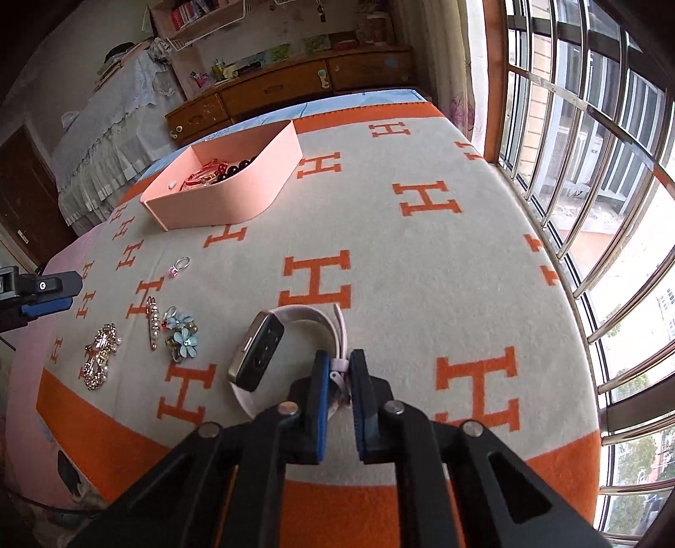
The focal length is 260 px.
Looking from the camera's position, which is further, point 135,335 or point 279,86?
point 279,86

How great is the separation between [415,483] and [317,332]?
10.3 centimetres

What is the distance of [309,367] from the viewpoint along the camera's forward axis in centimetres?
13.2

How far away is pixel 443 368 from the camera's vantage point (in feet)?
0.384

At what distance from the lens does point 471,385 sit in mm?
109

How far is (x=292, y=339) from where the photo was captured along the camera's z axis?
0.144 metres

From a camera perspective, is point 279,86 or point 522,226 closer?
point 522,226

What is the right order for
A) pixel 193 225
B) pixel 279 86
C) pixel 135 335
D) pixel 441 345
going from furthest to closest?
pixel 279 86 → pixel 193 225 → pixel 135 335 → pixel 441 345

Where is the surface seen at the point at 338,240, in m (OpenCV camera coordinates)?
(0.000, -0.035, 0.179)

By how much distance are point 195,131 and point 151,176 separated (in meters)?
0.811

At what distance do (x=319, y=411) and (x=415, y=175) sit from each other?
20.3 cm

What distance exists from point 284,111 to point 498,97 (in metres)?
0.690

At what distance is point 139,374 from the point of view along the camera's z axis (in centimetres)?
15.0

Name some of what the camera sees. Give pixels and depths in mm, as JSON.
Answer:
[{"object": "smartwatch", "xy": [257, 352], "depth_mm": 126}, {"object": "orange-and-grey blanket", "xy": [414, 270], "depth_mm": 152}]

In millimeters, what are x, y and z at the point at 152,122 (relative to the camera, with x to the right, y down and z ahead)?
(-984, -886, 873)

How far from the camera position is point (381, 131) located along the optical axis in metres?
0.269

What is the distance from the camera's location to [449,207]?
175 mm

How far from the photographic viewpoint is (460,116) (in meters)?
0.509
